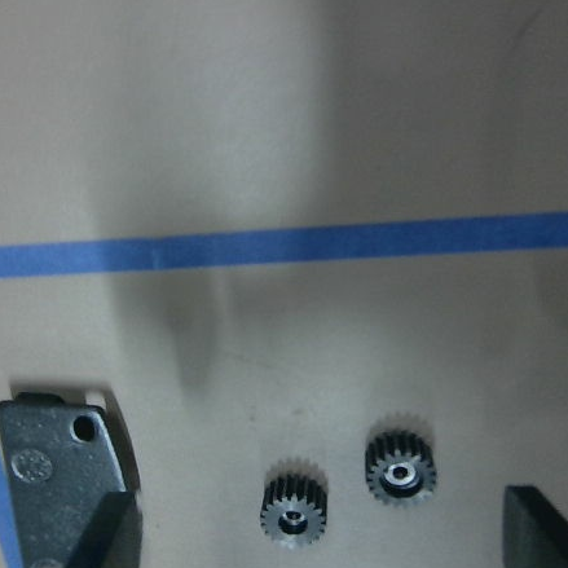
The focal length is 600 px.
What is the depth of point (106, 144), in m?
0.188
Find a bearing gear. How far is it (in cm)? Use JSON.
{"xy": [400, 471], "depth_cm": 20.4}
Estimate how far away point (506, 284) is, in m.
0.183
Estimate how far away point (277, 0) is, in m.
0.167
